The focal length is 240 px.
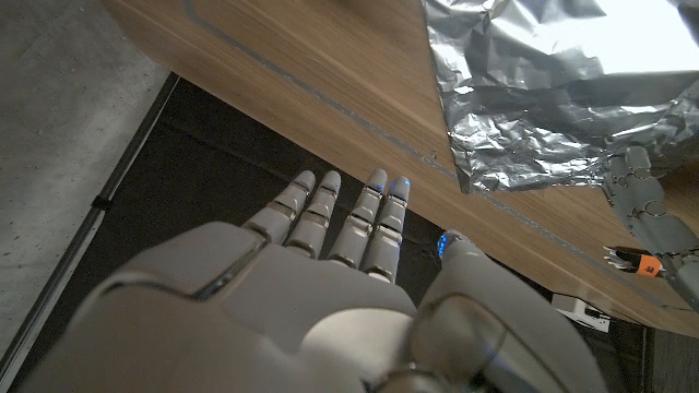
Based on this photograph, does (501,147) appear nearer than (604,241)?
Yes

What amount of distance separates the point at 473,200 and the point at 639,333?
83.7cm

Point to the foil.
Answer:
(546,98)

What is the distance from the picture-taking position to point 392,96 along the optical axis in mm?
331

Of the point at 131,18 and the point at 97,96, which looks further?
the point at 97,96

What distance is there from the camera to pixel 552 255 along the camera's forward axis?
0.56m

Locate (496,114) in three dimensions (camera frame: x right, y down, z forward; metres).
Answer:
(0.158, -0.093, 0.268)

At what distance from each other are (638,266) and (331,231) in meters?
0.59

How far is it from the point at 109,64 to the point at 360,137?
536mm

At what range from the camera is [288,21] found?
0.964 ft

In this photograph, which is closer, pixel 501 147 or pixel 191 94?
pixel 501 147

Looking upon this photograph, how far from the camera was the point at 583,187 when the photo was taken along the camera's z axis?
327 mm

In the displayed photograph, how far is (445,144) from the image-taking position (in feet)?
1.22

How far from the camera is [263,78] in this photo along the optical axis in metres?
0.43

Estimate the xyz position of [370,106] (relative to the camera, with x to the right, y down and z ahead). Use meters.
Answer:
(0.026, -0.139, 0.369)

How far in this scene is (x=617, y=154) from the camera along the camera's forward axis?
0.822 feet

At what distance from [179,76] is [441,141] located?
665 millimetres

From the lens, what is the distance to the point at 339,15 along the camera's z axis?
259mm
